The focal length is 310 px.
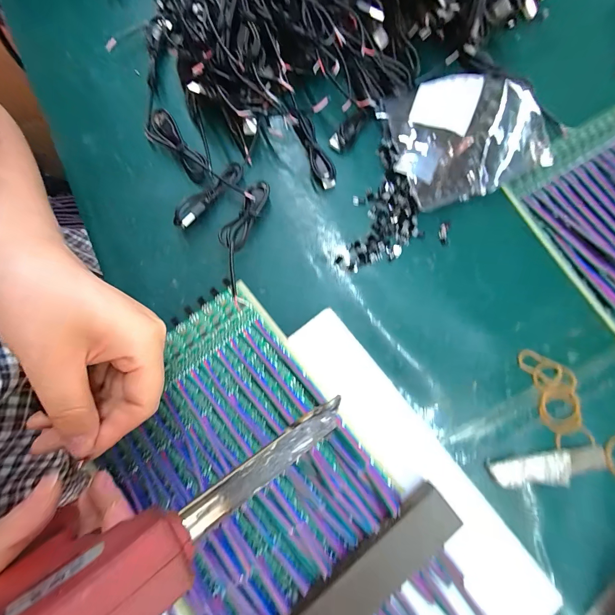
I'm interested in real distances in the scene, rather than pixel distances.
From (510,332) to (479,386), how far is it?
57mm

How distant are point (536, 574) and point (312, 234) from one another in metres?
0.307

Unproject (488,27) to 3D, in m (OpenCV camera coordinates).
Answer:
(0.178, -0.275, 0.304)

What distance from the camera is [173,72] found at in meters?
0.302

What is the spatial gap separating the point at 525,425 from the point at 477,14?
379 mm

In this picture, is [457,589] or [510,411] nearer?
[457,589]

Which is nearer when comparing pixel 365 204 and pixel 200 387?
pixel 200 387

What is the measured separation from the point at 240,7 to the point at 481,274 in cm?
32.4

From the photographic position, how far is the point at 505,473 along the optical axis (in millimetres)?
250

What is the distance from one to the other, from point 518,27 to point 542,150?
158 mm

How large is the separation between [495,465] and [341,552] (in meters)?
0.141

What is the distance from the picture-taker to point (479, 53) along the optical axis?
0.315 meters

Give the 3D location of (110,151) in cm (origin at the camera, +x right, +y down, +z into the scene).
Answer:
(-19.4, -15.4, 30.4)

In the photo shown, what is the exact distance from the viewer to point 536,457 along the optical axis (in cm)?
25.1

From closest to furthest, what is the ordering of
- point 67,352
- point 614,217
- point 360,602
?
point 67,352, point 360,602, point 614,217

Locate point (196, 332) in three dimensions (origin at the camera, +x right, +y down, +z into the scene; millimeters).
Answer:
(-83, 19, 233)

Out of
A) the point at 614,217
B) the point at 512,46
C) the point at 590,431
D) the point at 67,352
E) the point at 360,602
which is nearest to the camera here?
the point at 67,352

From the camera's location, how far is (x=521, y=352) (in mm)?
271

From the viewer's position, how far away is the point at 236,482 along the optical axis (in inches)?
5.25

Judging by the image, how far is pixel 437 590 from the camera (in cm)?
20.8

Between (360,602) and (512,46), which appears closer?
(360,602)

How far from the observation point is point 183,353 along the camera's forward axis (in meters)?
0.230

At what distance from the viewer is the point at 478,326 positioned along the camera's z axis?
27.6 centimetres
